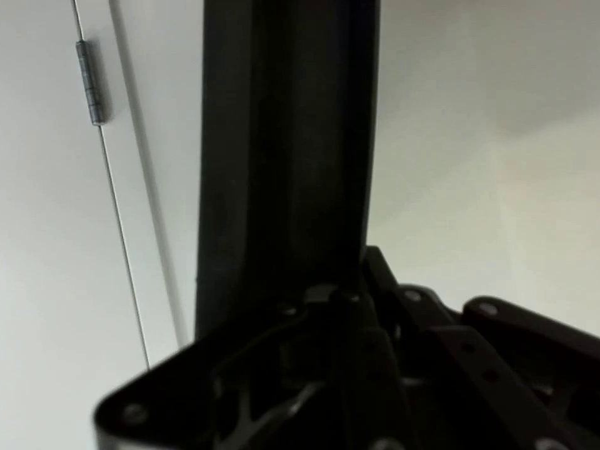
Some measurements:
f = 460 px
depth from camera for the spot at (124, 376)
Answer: I'd estimate 0.67 m.
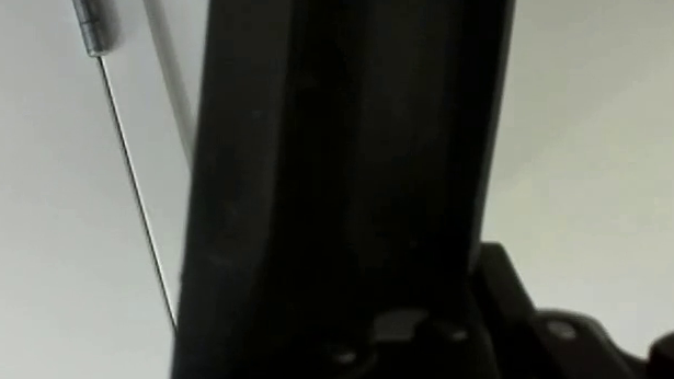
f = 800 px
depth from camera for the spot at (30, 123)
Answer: I'd estimate 0.68 m.
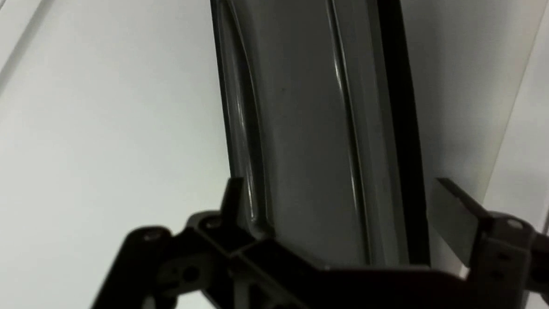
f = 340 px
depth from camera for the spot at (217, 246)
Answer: I'd estimate 0.10 m.
